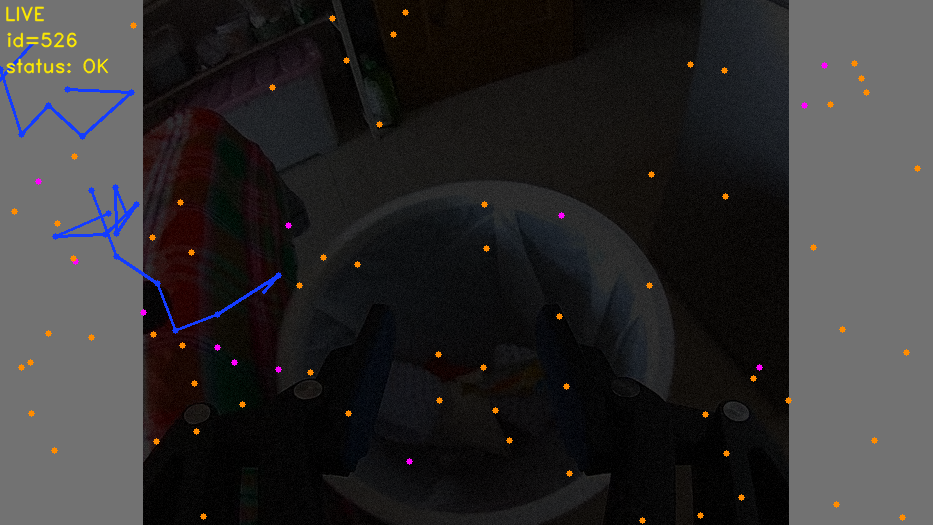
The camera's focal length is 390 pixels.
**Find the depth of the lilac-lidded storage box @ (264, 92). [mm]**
898

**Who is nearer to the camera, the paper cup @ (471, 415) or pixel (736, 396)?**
paper cup @ (471, 415)

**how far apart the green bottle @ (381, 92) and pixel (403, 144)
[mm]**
181

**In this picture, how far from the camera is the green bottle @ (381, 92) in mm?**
1096

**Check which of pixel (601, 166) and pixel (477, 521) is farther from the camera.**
pixel (601, 166)

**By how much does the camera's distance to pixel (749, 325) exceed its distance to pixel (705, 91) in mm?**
91

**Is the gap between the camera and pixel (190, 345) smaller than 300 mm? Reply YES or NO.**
YES

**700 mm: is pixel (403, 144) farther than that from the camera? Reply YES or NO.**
YES

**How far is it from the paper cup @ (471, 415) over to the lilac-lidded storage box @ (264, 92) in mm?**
1018

